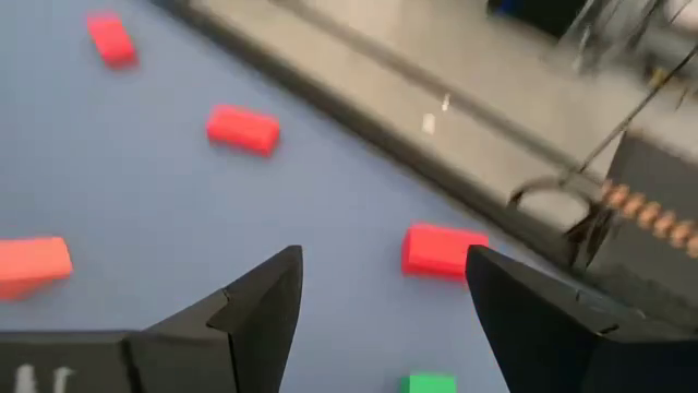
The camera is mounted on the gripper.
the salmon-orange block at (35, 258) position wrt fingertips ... 0.220 m to the left; 0.063 m down; 0.107 m forward
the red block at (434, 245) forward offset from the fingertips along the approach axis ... 0.135 m
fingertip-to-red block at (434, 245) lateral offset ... 0.051 m to the right
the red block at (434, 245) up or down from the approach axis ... down
